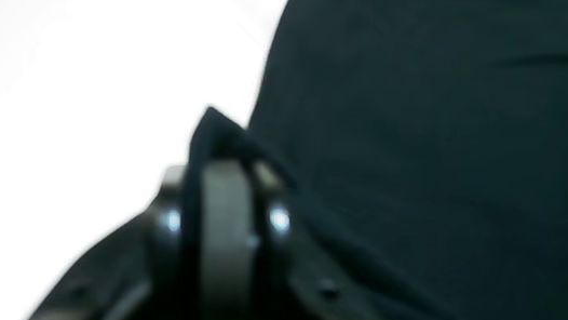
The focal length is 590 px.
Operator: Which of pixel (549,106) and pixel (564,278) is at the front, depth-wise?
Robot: Pixel (564,278)
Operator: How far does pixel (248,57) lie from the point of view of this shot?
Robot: 34.1 cm
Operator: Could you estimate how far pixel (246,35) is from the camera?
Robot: 35.6 cm
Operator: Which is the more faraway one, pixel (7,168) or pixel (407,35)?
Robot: Pixel (407,35)
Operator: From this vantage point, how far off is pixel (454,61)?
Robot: 37.8 cm
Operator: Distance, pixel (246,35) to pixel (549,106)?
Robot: 17.7 cm
